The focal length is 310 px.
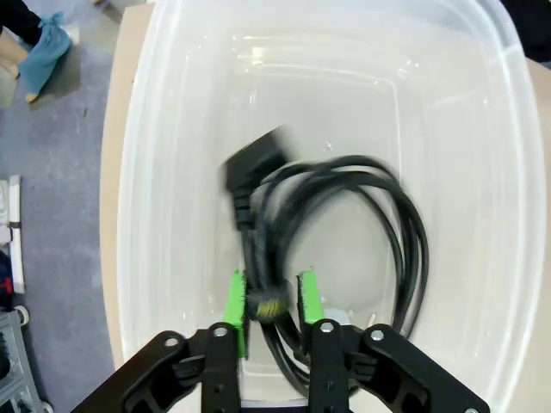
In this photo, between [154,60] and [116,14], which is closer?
[154,60]

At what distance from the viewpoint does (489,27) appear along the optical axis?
5.56 inches

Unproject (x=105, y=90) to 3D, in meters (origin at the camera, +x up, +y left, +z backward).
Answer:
(0.490, 0.674, -1.058)

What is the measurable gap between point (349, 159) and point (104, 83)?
1.22m

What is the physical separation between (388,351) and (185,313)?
0.13 m

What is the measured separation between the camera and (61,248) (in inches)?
40.26

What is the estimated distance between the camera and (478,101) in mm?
169

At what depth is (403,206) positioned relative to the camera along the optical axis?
209mm

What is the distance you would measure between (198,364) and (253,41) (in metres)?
0.22

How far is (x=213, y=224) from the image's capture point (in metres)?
0.22

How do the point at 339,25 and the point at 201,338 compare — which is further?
the point at 339,25

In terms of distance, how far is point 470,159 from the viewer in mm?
183

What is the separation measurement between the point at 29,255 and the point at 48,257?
0.359 feet

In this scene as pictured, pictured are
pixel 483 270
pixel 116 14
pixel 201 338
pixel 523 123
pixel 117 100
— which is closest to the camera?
pixel 201 338

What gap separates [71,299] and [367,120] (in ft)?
4.08

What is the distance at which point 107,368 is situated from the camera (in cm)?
102.3

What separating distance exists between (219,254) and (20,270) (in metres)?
1.27

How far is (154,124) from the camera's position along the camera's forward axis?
11.4cm

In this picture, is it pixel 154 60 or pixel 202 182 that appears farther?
pixel 202 182

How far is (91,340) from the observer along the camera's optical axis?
1.02 m

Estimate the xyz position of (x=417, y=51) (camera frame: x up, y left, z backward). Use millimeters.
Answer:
(133, -117, -213)

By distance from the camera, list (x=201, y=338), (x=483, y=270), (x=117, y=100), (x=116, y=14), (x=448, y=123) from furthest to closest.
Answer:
(x=116, y=14) > (x=117, y=100) > (x=448, y=123) > (x=483, y=270) > (x=201, y=338)

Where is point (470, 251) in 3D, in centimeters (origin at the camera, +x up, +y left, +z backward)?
(-2.6, -13.4, -18.3)
